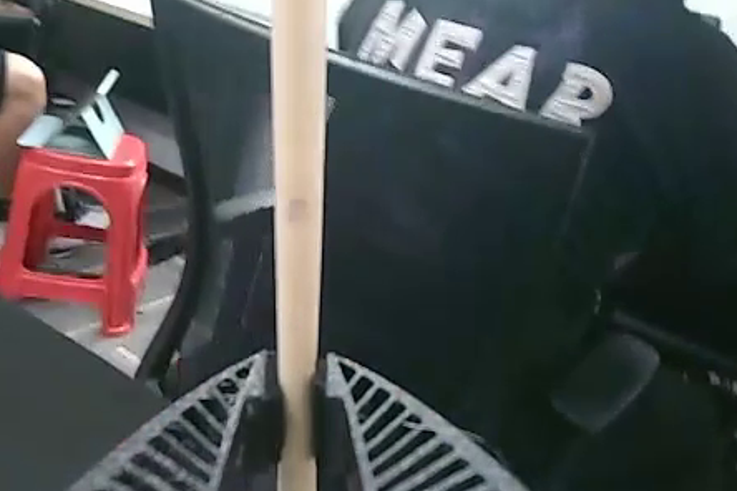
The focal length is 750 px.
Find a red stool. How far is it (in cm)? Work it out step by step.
Location: (117, 181)
Opposite edges: (10, 209), (143, 240)
Apparent span = sqrt((143 - 10)**2 + (240 - 209)**2) = 137 px
Real span ~ 27.0 cm
Depth = focal length * real span / apparent span = 750 * 27.0 / 137 = 147.8 cm
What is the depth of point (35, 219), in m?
1.622
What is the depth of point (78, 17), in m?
2.044
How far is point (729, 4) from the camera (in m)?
1.733
